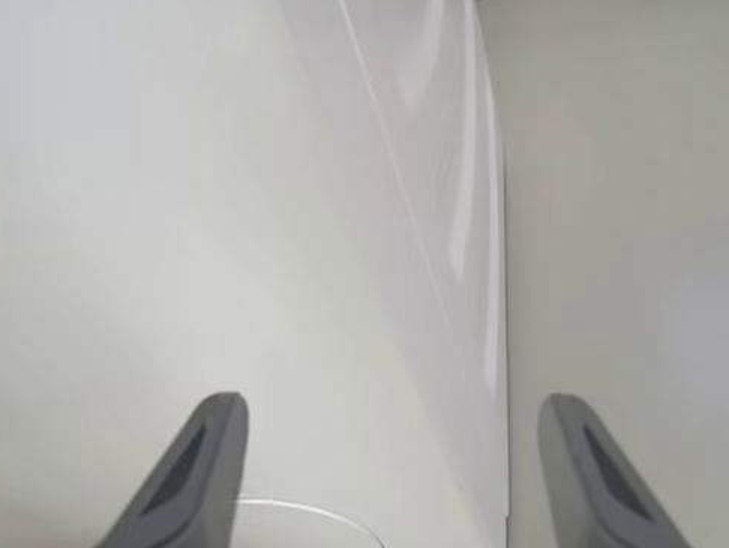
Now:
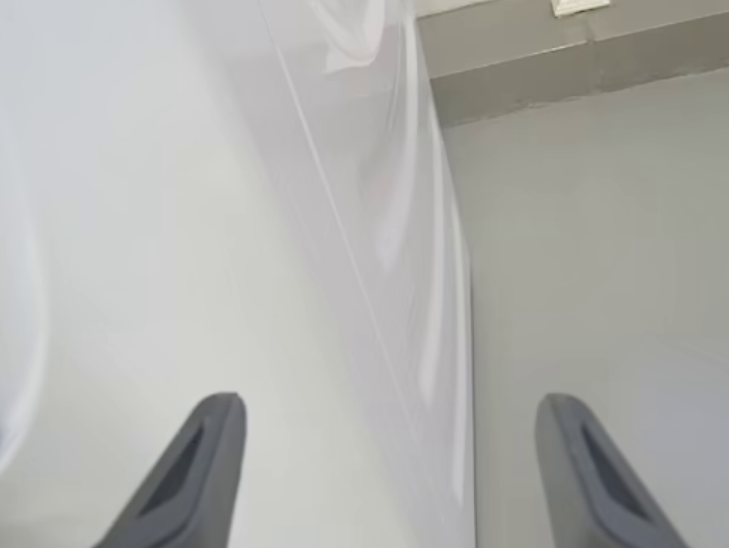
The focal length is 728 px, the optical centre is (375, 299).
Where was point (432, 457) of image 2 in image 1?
[465, 342]
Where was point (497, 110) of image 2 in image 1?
out of view
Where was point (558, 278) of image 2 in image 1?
[601, 159]
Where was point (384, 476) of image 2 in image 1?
[411, 356]
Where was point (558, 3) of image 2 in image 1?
out of view
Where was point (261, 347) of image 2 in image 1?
[257, 192]
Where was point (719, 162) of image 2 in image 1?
out of view
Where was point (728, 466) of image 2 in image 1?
out of view
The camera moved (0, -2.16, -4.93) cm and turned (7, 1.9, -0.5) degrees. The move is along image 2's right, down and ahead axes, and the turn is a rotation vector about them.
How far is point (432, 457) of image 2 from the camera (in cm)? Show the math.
In image 1: (465, 342)
Lens distortion: small
Corrected for the turn = (465, 342) rotated by (-7, -1.9, 0.5) degrees = (441, 433)
Parallax in y = 433 - 457 = -24 px
Pixels from centre = 433 - 299 = 134 px
Depth = (focal length * move down - pixels from centre * move ahead) / parallax = (728 * (-2.16) - 134 * (-4.93)) / (-24) = (-1572.48 - (-660.62)) / (-24) = -911.86 / (-24) = 38.0 cm
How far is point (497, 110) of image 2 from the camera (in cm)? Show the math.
In image 1: out of view, so can't triangulate
Estimated depth ~ 93.8 cm
